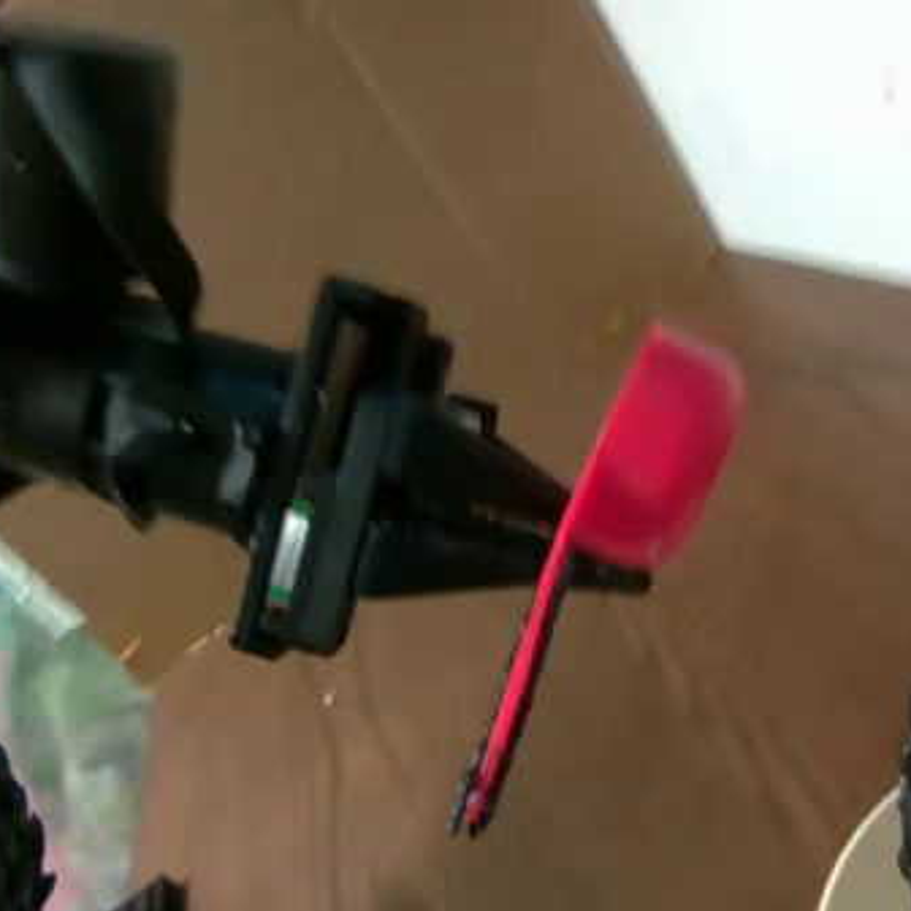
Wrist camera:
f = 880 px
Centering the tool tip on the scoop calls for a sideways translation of 55 millimeters to the right.
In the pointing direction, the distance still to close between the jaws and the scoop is 124 millimeters.
